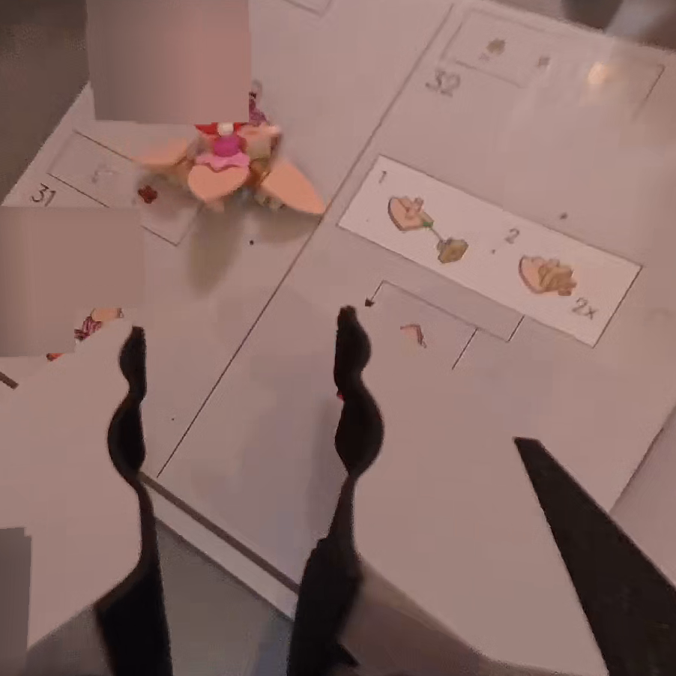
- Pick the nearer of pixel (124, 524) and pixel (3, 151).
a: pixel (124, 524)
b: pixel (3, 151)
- a
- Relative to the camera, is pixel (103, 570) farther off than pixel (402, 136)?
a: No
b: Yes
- a
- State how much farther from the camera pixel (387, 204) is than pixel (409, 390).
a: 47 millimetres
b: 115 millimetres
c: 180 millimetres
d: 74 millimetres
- d
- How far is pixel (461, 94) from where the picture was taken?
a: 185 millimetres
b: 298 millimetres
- a
